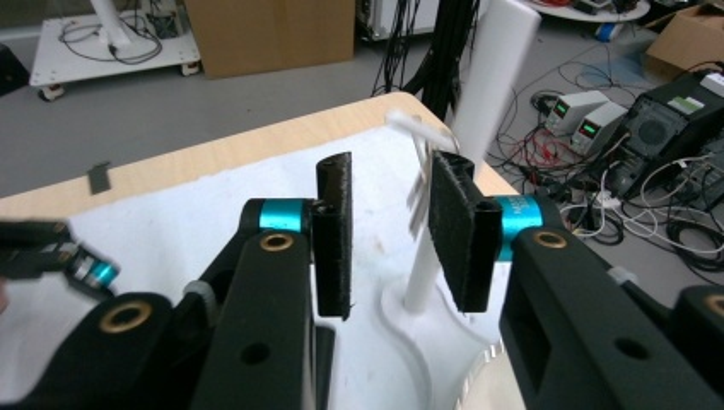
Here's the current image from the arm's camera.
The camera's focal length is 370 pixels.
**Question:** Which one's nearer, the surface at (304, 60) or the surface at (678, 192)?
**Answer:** the surface at (678, 192)

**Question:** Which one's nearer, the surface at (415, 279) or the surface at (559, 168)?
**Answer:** the surface at (415, 279)

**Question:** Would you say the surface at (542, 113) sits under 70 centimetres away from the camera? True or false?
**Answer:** false

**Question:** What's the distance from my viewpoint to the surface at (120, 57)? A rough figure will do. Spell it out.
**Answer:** one hundred sixty-five centimetres

